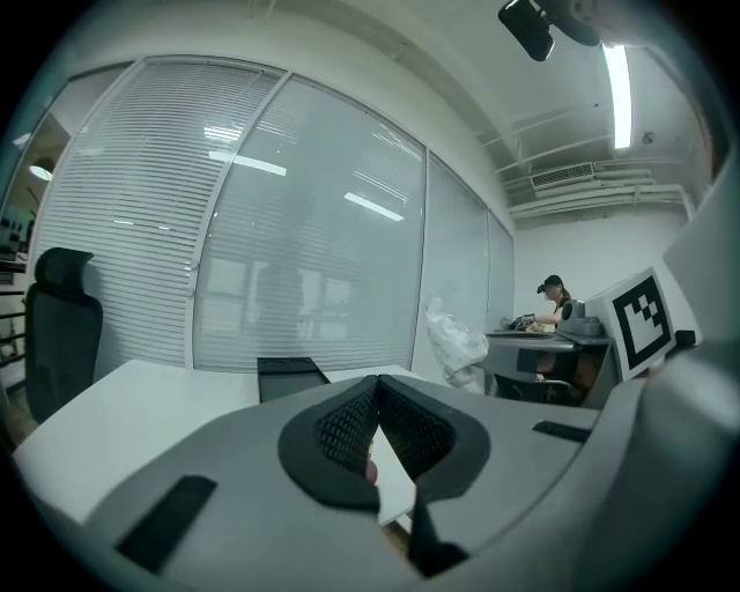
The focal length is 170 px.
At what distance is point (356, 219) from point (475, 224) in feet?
4.18

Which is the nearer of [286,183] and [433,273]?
[286,183]

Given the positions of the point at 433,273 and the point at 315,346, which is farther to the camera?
the point at 433,273

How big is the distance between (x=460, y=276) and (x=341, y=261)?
96.4 cm

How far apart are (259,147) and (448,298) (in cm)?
135.3

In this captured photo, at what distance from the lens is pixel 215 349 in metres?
0.48

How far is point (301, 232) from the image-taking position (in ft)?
2.13

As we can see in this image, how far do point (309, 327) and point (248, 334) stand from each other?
0.773ft

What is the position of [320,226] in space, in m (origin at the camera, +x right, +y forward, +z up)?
(-0.213, 0.691, 0.286)

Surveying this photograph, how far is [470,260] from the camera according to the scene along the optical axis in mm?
1344

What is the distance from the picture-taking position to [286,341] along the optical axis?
628 mm

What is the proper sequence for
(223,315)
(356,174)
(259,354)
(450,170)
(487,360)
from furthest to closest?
(450,170) → (356,174) → (259,354) → (223,315) → (487,360)

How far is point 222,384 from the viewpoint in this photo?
416 mm

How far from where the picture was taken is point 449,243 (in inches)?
46.25

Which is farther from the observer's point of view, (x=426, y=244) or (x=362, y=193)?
(x=426, y=244)

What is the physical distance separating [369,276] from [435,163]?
1100 mm

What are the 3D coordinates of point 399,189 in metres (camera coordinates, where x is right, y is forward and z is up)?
(0.162, 0.919, 0.611)

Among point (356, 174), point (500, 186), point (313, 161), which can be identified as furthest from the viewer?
point (500, 186)

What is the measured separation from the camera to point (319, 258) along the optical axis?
0.69m

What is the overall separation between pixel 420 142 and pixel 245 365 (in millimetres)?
1682

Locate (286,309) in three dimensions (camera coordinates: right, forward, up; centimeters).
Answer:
(-32.7, 62.9, -5.9)

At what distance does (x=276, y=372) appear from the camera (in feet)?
1.54

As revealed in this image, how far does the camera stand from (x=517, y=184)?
1975 millimetres
